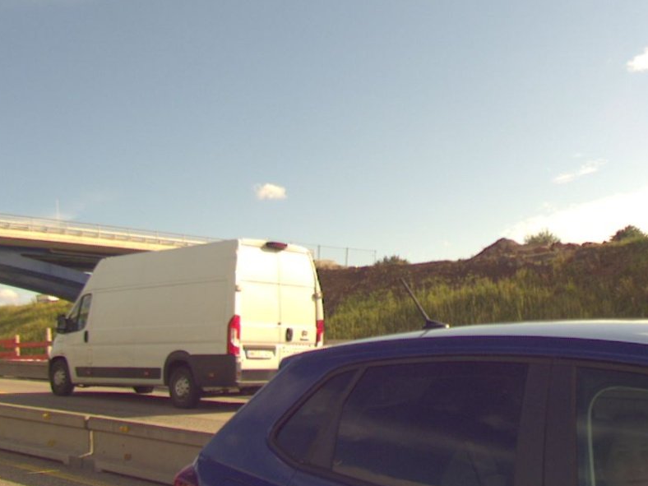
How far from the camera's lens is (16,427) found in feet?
30.3

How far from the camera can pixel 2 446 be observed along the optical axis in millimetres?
9282

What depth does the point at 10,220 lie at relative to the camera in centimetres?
5698

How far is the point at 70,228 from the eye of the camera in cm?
5980

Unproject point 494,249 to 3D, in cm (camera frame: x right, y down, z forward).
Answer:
(1341, 56, 6324)

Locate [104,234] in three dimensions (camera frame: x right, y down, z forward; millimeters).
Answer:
(-15841, -408, 61666)

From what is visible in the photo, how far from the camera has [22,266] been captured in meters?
59.6

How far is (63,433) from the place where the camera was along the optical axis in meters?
8.59

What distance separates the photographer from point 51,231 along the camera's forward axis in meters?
59.5

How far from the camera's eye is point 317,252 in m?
11.8

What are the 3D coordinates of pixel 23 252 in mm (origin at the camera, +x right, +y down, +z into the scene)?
(-20838, 854, 59659)

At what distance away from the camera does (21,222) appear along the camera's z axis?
57315 millimetres
